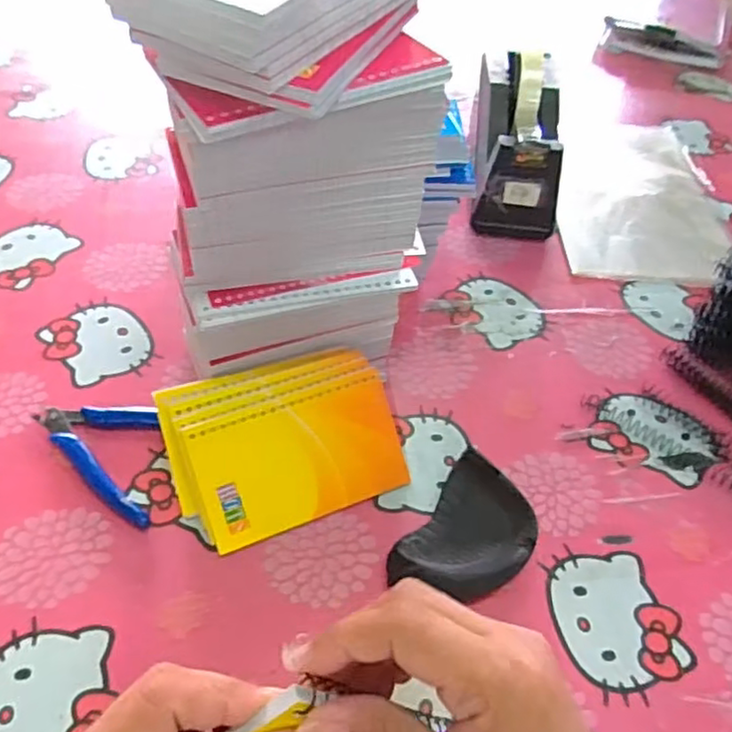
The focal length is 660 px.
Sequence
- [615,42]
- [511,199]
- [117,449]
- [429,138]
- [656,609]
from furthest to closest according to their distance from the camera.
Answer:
[615,42]
[511,199]
[117,449]
[656,609]
[429,138]

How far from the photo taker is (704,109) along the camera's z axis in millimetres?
806

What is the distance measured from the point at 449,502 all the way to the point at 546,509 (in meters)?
0.068

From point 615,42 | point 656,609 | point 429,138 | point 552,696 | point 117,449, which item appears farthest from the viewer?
point 615,42

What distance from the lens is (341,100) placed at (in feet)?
1.000

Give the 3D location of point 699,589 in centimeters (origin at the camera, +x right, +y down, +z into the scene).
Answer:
(20.8, 13.9, 41.0)

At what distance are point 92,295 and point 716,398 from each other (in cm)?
49.6

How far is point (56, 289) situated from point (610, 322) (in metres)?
0.462

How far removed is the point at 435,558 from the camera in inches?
15.20

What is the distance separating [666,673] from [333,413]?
0.245m

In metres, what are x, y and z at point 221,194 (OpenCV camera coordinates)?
(-0.074, -0.088, 0.337)

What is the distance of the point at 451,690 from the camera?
7.78 inches

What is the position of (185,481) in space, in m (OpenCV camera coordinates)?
(-0.111, 0.070, 0.403)

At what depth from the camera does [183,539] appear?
16.08 inches

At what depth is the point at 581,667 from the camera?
0.375m

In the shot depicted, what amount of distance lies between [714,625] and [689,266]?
1.091 ft

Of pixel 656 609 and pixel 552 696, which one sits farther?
pixel 656 609

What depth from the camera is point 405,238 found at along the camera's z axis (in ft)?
1.289

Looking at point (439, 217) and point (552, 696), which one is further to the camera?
point (439, 217)

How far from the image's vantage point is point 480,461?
43.0cm

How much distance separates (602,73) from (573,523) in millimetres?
694

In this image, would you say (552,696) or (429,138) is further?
(429,138)

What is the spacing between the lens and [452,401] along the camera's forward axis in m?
0.489
